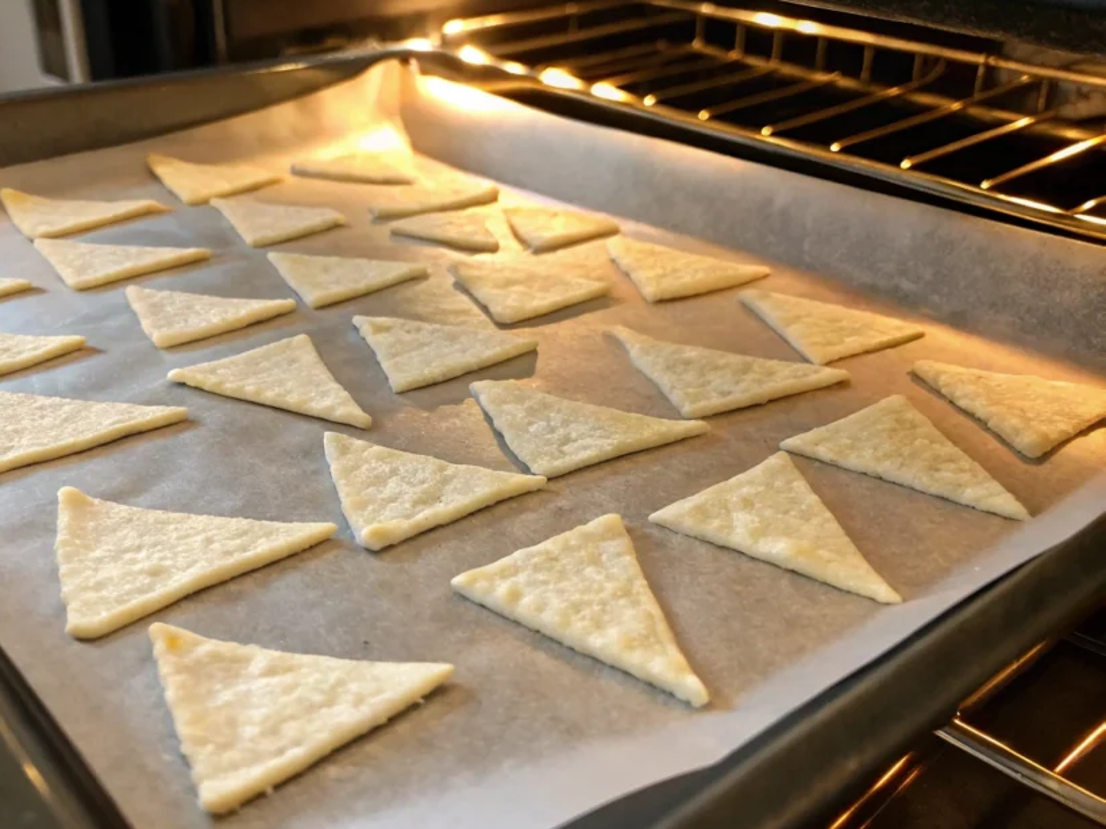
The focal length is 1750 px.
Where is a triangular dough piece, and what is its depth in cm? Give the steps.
Position in the image: (273, 709)
Edges: (173, 717), (453, 673)
Size in the image = √((453 - 173)² + (717 - 673)²) = 283 px
True size ≈ 6.6 cm
Distance from the camera = focal length · true size / size in the image = 1750 · 6.6 / 283 = 40.8 cm
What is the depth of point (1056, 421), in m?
0.507
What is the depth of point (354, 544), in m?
0.476
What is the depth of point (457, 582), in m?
0.452
